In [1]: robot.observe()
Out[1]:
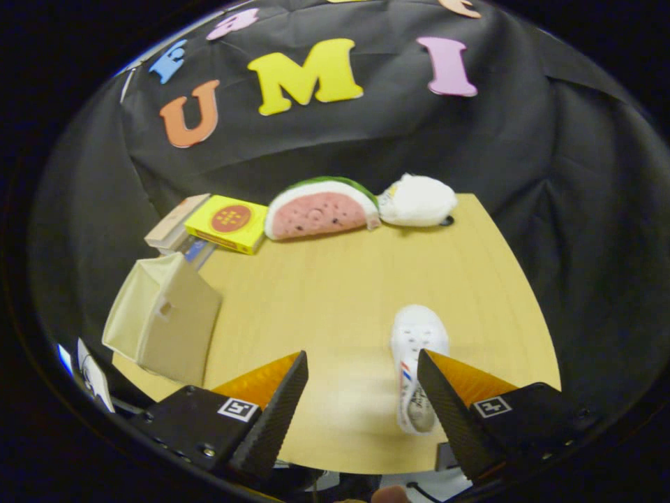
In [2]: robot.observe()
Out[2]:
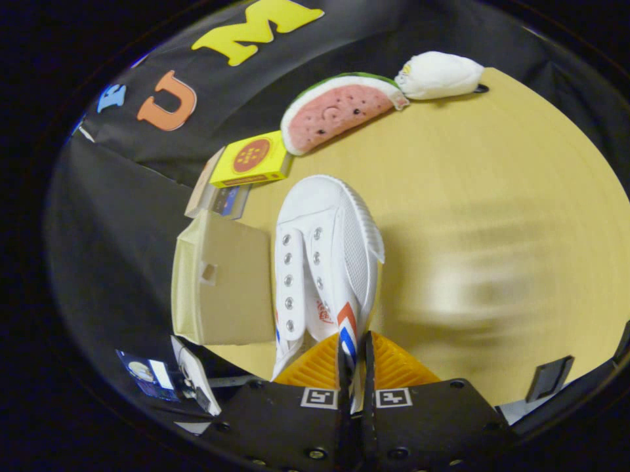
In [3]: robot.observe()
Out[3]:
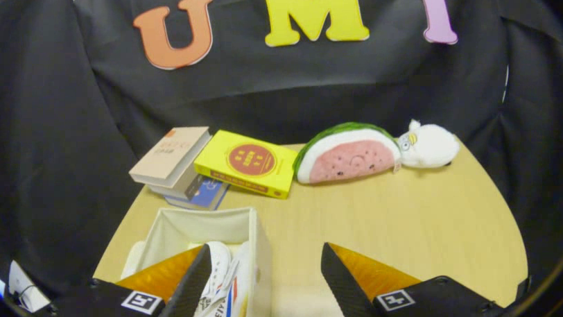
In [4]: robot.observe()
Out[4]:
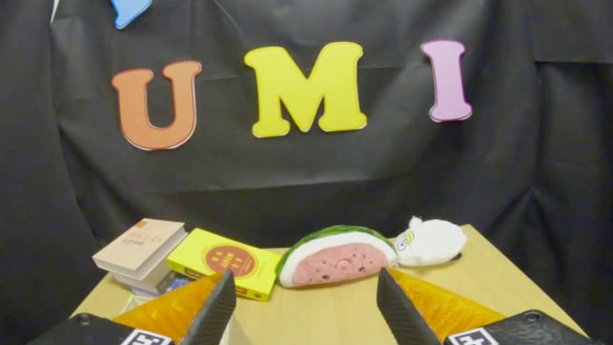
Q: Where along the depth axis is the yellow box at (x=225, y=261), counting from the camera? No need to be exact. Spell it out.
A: twenty-six inches
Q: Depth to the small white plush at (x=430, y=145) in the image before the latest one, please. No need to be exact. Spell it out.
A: twenty inches
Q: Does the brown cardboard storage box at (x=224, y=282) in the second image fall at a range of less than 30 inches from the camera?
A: yes
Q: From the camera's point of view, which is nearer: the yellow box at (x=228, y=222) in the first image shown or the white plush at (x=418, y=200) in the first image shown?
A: the white plush
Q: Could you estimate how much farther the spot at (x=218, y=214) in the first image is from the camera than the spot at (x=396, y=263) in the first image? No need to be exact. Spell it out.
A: seven inches
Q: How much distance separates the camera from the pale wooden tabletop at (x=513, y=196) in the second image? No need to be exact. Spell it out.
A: seven inches
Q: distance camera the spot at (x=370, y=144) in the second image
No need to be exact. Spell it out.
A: fifteen inches
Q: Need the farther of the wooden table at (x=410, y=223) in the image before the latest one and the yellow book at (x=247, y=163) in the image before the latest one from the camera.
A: the yellow book
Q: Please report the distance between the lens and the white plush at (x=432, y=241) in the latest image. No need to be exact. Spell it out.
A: twenty-six inches
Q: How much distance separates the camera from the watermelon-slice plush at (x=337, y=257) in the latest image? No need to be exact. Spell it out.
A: twenty-five inches
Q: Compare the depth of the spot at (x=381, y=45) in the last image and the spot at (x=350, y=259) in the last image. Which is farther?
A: the spot at (x=381, y=45) in the last image
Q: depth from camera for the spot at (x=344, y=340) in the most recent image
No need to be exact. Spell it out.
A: nineteen inches
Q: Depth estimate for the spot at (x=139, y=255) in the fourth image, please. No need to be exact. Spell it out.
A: twenty-five inches
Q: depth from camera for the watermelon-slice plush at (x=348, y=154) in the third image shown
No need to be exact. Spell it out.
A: twenty-one inches
